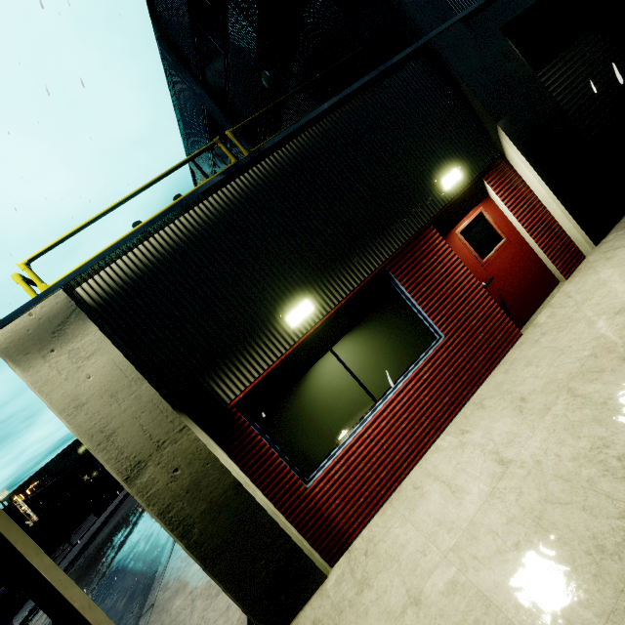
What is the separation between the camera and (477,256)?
18.3ft

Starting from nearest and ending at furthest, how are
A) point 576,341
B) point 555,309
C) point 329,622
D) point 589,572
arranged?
point 589,572, point 329,622, point 576,341, point 555,309

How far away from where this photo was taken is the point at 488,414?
430cm

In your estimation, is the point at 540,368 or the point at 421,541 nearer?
the point at 421,541

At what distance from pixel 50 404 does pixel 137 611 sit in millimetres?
7837

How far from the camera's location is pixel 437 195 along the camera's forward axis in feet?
17.8

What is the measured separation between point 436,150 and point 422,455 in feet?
16.8

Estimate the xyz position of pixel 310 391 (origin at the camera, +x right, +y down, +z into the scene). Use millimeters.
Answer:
(-36, 1156, 4594)

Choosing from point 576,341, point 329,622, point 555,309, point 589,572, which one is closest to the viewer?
point 589,572

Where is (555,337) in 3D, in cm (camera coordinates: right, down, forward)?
(359, 37, 462)

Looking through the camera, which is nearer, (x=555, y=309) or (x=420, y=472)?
(x=420, y=472)

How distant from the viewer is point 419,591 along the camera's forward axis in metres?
3.04

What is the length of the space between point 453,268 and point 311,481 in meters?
4.05

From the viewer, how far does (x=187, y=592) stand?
245 inches

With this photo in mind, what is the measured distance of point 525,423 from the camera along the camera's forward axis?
3746 mm

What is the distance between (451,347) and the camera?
5.09m

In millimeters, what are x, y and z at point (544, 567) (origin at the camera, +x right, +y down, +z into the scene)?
(1848, 2035, 2490)

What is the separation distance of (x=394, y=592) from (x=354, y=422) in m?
1.93

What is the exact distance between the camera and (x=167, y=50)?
12.9m

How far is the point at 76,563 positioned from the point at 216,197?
26.8 m

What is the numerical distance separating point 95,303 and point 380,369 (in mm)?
4069

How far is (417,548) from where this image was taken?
3.42m
